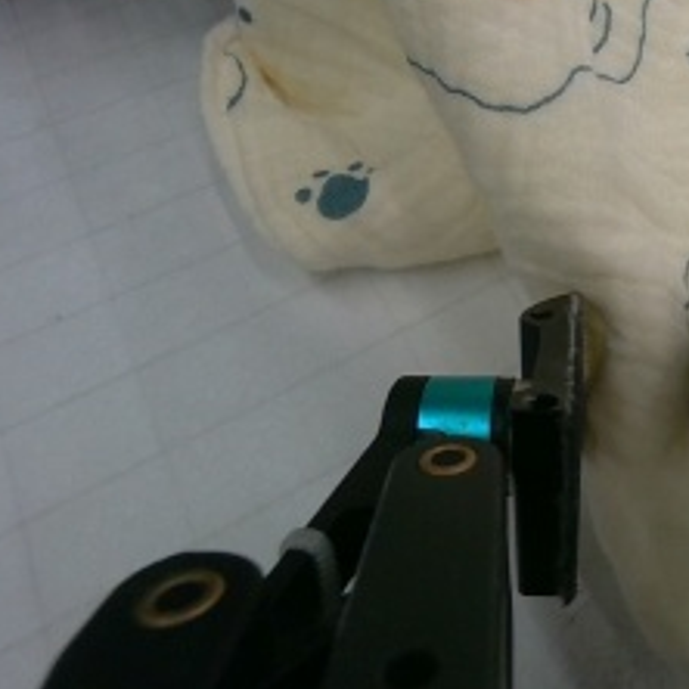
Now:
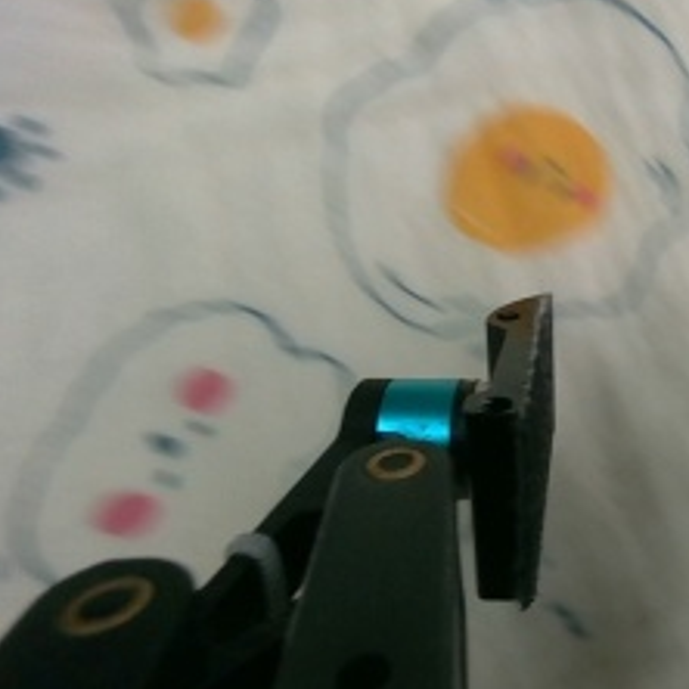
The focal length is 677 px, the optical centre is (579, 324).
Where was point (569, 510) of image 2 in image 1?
hidden
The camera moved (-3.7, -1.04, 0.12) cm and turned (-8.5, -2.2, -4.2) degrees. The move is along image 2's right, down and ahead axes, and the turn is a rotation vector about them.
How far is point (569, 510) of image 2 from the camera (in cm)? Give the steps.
In image 1: hidden, so can't triangulate
Depth ≈ 11.7 cm
